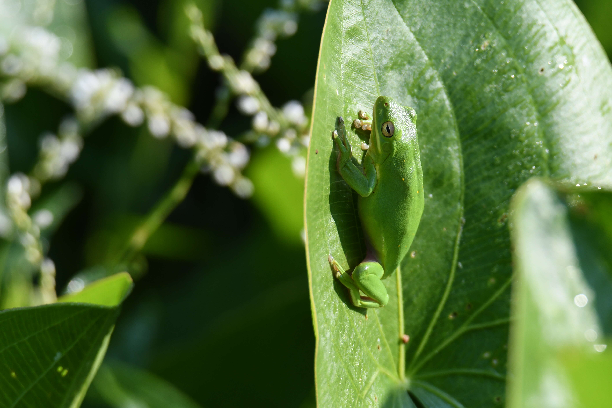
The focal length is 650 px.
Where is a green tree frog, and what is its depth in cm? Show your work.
Pixel: (382, 197)
Edge pixels: (372, 307), (391, 98)
Apparent size = √((391 - 372)² + (307 - 98)²) = 210 px
Physical size ≈ 4.0 cm
Distance = focal length × physical size / apparent size = 650 × 4.0 / 210 = 12.4 cm
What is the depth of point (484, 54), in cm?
12.3
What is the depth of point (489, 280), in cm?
12.5
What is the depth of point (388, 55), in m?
0.12
